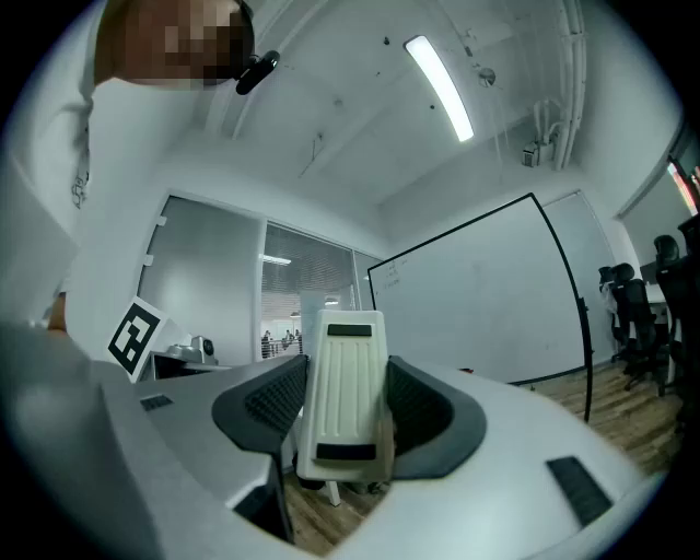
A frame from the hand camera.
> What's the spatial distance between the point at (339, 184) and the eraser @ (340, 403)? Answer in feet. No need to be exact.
10ft
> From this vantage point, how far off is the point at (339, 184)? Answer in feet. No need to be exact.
9ft
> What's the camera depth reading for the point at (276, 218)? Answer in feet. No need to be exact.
5ft
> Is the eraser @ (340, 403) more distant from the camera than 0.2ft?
yes
